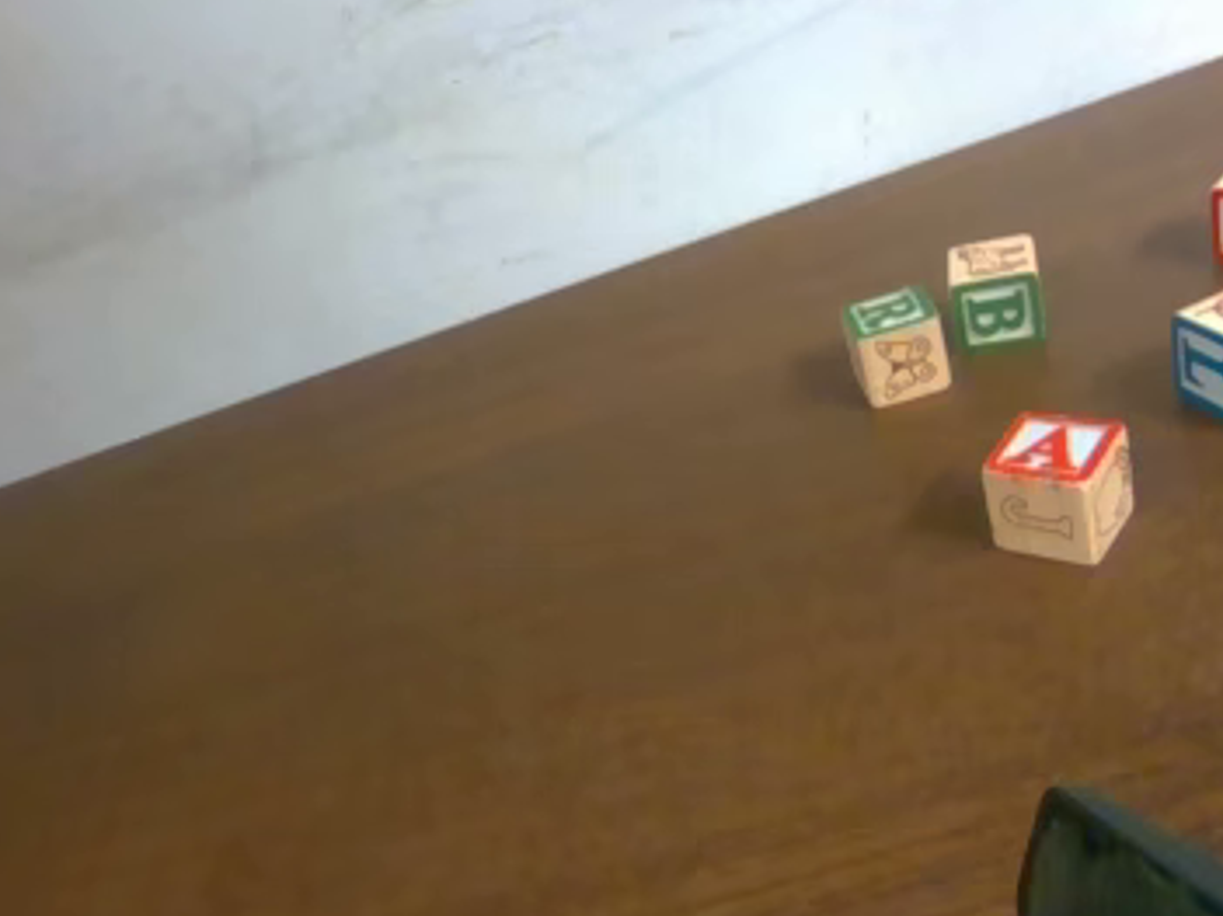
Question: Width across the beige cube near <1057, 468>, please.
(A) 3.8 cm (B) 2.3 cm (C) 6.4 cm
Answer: (A)

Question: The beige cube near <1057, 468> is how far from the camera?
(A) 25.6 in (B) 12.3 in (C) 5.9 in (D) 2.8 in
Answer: (B)

